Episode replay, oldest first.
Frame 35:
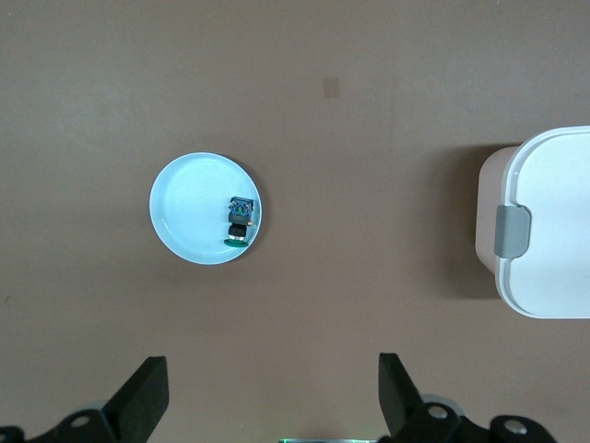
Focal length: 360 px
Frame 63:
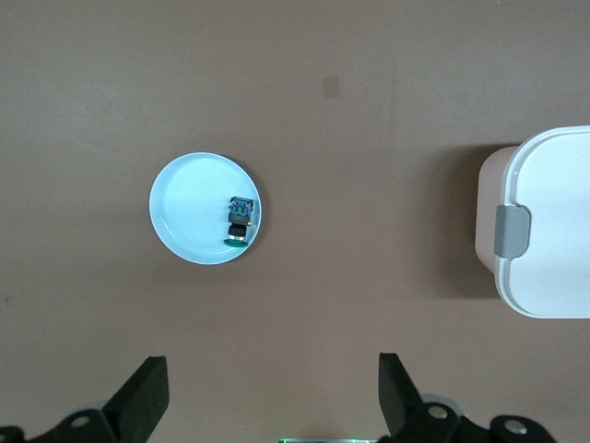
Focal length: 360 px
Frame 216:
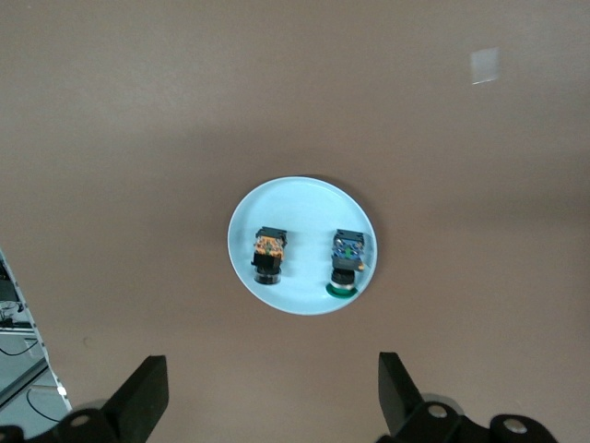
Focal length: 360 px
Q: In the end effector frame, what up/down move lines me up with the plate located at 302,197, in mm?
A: That's 72 mm up, gripper frame.
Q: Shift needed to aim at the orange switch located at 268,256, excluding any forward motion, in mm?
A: Roughly 26 mm left and 1 mm up.
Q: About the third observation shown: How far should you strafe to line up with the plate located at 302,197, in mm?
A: It comes to 16 mm right.
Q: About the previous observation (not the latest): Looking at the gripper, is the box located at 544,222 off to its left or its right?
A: For the box located at 544,222, it's right.
